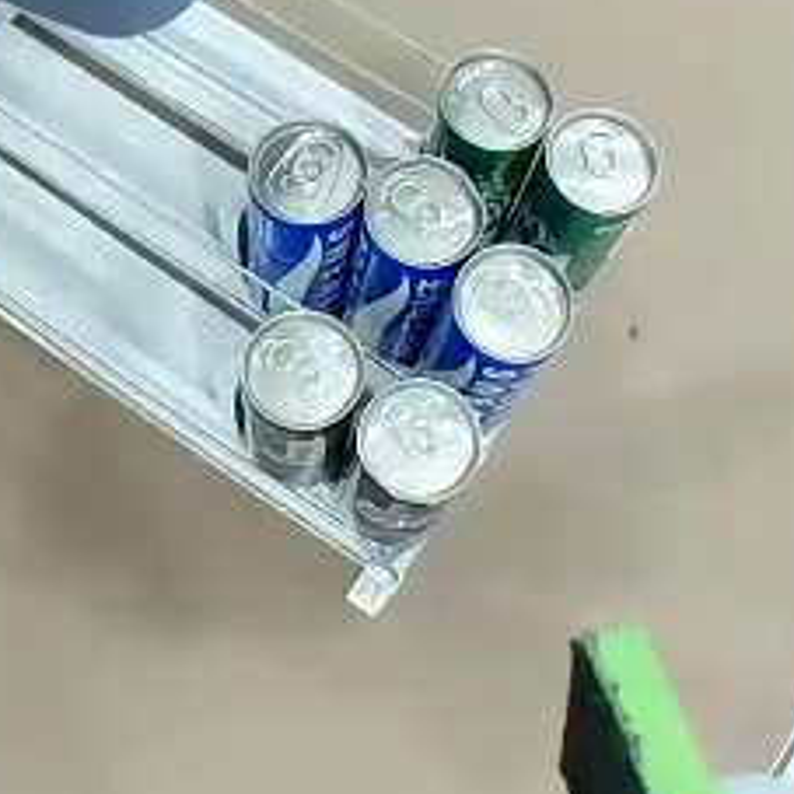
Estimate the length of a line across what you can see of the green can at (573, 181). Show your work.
Actual span ≈ 4.9 cm
Edge pixels: (540, 158), (631, 222)
Span in the image = √((631 − 540)² + (222 − 158)²) = 111 px
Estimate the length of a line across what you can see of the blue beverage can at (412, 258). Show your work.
Actual span ≈ 4.1 cm
Edge pixels: (366, 235), (453, 279)
Span in the image = √((453 − 366)² + (279 − 235)²) = 97 px
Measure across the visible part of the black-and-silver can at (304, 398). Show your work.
Actual span ≈ 4.9 cm
Edge pixels: (239, 398), (358, 398)
Span in the image = 358 − 239 = 119 px
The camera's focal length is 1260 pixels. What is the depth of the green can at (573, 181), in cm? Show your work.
Depth = focal length × actual span ÷ span in the image = 1260 × 4.9 ÷ 111 = 55.6 cm
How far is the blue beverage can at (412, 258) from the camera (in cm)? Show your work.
Depth = focal length × actual span ÷ span in the image = 1260 × 4.1 ÷ 97 = 53.3 cm
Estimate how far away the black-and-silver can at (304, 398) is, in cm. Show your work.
Depth = focal length × actual span ÷ span in the image = 1260 × 4.9 ÷ 119 = 51.9 cm
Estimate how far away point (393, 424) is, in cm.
50.7
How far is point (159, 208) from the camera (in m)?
0.674
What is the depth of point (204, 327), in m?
0.649
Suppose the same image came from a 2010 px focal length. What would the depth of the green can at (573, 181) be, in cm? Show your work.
Depth = focal length × actual span ÷ span in the image = 2010 × 4.9 ÷ 111 = 88.7 cm
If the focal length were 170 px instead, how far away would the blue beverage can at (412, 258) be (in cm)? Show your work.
Depth = focal length × actual span ÷ span in the image = 170 × 4.1 ÷ 97 = 7.2 cm
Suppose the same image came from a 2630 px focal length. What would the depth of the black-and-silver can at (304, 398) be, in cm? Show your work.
Depth = focal length × actual span ÷ span in the image = 2630 × 4.9 ÷ 119 = 108.3 cm
